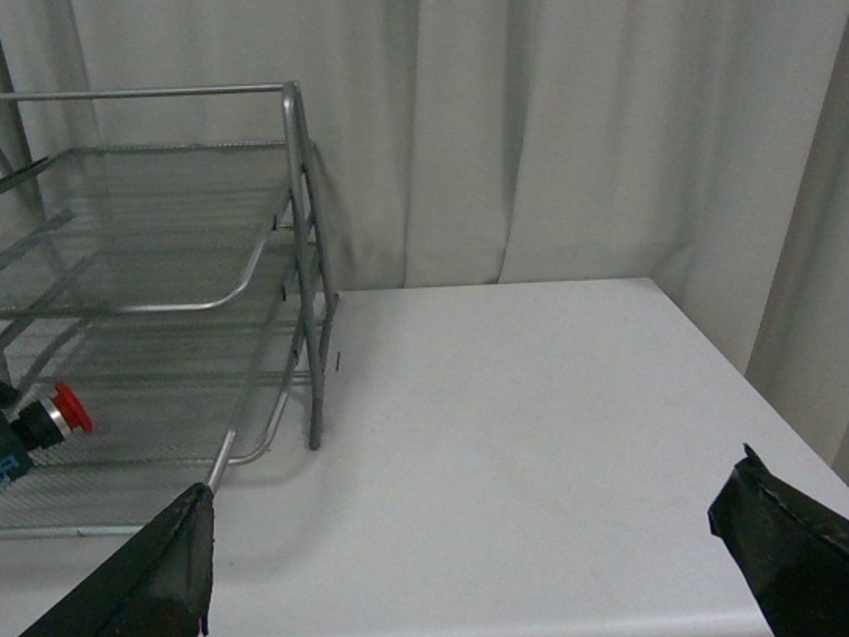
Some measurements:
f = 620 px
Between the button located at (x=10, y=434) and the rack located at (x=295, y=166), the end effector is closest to the button.
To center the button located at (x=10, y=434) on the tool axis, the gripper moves 226 mm to the left and 149 mm down.
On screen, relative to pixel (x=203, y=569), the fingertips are higher.
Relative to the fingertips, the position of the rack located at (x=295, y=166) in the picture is higher.
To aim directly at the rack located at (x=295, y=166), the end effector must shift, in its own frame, down.
